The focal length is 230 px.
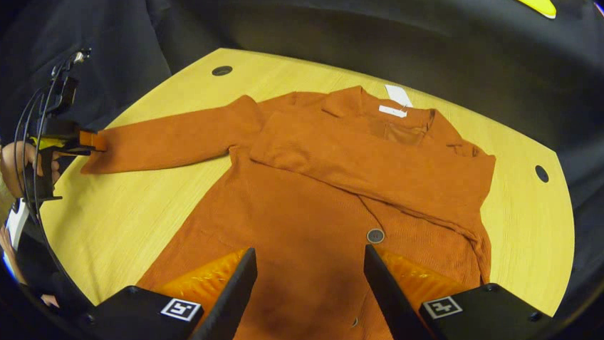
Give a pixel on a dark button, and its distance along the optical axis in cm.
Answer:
[375,236], 27.4 cm

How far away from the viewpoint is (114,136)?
38.4 cm

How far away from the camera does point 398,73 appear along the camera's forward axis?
47.2 centimetres

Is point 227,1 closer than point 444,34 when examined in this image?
No

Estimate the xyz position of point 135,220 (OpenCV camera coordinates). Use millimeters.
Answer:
(-259, 94, 282)

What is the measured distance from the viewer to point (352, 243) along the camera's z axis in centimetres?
26.9

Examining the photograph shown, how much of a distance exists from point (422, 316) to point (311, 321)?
19.7 cm

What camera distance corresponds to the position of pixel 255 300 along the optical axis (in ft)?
0.731

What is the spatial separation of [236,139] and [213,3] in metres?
0.479

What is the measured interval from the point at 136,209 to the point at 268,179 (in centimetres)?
22.8

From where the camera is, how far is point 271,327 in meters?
0.202

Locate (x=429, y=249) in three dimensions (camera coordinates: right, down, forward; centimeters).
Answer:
(16.8, 12.3, 25.8)

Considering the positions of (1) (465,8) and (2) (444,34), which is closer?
(1) (465,8)

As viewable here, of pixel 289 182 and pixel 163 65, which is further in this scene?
pixel 163 65

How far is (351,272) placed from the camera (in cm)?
24.6

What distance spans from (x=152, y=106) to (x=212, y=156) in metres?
0.274

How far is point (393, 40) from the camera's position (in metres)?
0.386

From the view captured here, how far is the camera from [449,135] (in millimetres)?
376
